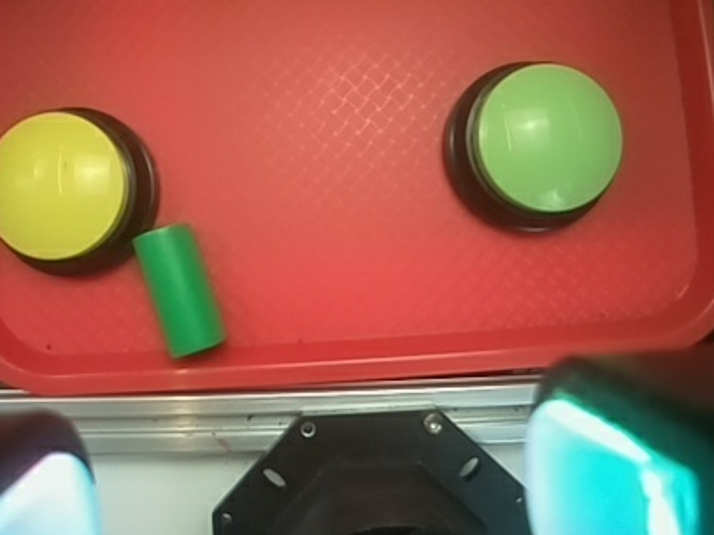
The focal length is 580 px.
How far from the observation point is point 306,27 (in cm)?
31.4

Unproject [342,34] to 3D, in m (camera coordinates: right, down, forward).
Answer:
(-0.007, -0.129, 0.316)

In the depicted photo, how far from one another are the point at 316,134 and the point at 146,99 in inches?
3.78

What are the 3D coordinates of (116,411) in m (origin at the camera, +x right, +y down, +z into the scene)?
(-0.126, 0.076, 0.297)

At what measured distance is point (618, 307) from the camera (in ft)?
1.061

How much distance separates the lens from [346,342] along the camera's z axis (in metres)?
0.311

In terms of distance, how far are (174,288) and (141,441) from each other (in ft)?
0.284

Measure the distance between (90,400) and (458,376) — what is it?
194mm

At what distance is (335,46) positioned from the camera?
0.315 metres

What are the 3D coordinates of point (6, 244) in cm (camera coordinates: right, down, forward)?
(-18.3, -1.1, 28.7)

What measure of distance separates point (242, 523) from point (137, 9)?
0.279 m

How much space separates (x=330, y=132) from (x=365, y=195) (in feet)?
0.129

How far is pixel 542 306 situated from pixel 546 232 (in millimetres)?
40

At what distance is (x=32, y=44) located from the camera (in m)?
0.303

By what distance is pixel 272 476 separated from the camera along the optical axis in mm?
282

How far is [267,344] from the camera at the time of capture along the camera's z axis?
0.309 metres

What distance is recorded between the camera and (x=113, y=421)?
297 mm

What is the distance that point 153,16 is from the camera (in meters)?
0.309
